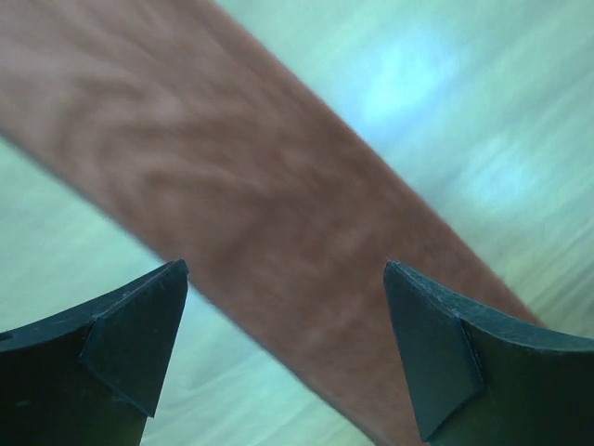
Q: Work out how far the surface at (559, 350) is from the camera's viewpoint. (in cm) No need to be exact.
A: 5
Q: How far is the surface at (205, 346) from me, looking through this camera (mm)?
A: 253
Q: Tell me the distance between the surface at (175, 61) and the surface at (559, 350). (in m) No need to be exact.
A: 0.24
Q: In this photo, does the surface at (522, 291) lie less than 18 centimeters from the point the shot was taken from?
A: no
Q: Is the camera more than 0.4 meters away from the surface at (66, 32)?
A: no
